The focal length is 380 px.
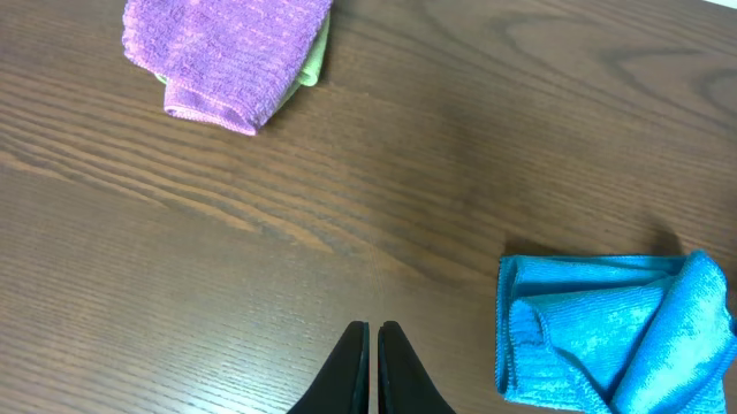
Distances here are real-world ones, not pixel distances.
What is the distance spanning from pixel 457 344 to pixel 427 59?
248 mm

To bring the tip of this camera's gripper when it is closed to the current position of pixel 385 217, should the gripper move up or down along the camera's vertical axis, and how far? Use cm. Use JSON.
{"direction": "up", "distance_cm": 2.6}

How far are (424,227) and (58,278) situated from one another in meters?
0.279

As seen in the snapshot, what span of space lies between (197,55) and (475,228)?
0.809 ft

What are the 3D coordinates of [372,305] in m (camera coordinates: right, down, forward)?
(0.001, 0.074, 0.285)

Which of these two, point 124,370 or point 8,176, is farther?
point 8,176

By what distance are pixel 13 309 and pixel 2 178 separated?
0.341 ft

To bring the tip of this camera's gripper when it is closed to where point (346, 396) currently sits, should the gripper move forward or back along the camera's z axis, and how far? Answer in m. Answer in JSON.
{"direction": "back", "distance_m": 0.036}

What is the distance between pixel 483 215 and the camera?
0.308 meters

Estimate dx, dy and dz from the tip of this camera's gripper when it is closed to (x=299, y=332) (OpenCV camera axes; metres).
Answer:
(-0.052, 0.059, 0.181)

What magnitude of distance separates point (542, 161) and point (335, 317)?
0.718 ft

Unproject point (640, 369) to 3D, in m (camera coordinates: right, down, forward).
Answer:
(0.178, 0.107, 0.245)

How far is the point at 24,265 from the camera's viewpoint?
0.275 metres

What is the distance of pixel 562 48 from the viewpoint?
0.356m

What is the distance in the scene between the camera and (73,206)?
0.288 m

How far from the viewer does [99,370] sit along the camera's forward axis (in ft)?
0.856

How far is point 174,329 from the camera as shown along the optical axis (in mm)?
271

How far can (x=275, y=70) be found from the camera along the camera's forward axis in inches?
10.53

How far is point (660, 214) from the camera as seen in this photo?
0.319 meters

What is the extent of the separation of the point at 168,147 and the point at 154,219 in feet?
0.198

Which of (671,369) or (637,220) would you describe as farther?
(637,220)

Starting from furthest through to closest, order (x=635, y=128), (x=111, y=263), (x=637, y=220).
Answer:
(x=635, y=128)
(x=637, y=220)
(x=111, y=263)

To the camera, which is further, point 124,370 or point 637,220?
point 637,220

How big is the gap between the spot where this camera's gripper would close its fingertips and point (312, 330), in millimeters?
195

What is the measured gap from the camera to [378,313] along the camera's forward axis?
28.3 cm

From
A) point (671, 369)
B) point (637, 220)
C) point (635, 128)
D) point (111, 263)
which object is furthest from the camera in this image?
point (635, 128)

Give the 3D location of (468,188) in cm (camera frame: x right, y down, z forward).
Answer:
(8.1, -1.7, 31.3)
